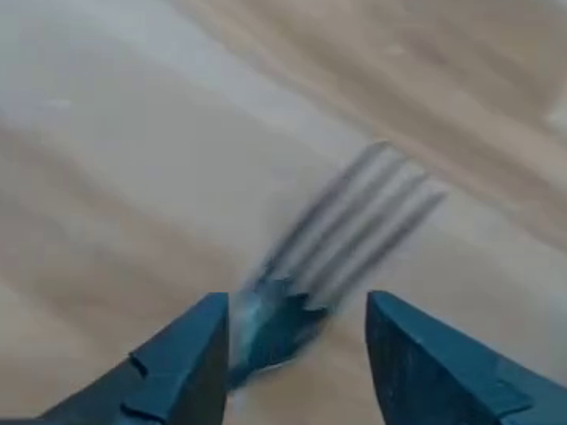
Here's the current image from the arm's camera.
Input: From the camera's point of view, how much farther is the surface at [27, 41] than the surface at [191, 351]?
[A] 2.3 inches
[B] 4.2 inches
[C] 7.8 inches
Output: A
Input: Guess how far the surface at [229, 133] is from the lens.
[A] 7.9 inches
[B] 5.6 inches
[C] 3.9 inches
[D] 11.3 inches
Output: B
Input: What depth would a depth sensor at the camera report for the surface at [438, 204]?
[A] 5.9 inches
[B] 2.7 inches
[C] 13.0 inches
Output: A
